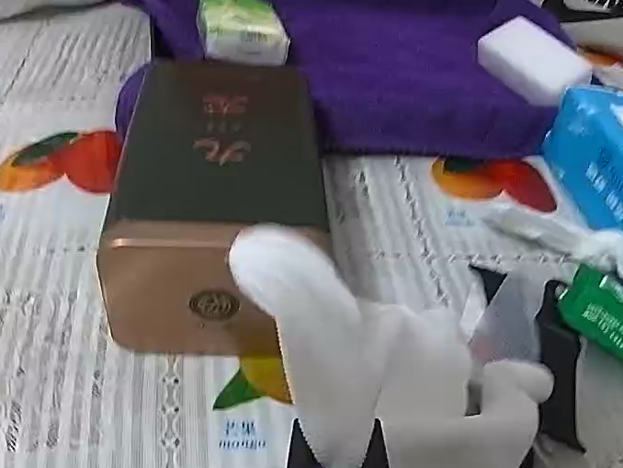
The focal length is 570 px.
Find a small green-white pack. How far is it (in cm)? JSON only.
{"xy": [246, 27], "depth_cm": 33.4}
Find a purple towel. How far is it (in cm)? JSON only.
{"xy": [398, 68], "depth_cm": 39.0}
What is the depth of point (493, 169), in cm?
33.3
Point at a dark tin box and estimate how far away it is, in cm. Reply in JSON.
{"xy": [214, 197], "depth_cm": 18.7}
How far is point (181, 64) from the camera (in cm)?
23.9
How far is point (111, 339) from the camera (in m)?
0.214
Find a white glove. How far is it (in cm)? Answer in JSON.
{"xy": [343, 335], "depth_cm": 12.2}
